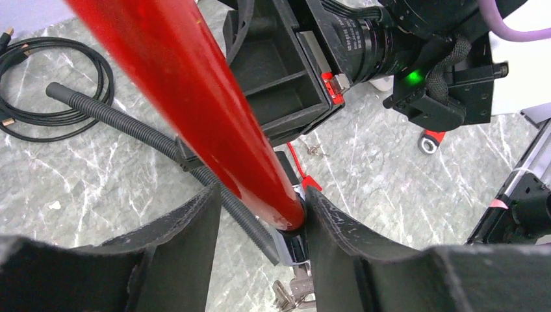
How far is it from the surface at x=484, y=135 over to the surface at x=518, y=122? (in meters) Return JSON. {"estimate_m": 0.110}
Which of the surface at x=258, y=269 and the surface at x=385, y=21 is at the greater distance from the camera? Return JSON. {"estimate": "surface at x=258, y=269"}
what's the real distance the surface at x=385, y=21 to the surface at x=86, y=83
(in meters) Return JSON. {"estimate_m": 0.432}
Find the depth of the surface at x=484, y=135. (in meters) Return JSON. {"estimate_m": 0.558}
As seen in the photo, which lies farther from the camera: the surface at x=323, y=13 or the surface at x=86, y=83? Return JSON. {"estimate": "surface at x=86, y=83"}
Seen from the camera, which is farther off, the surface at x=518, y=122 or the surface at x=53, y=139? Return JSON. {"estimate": "surface at x=518, y=122"}
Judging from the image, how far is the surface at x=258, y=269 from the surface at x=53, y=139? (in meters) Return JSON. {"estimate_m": 0.332}
